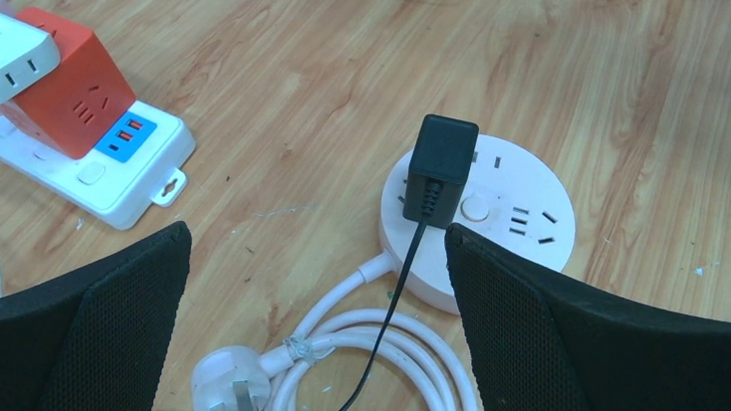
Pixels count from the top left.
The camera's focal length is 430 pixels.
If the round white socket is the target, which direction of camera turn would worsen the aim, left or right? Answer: left
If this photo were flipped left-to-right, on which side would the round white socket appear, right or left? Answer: left
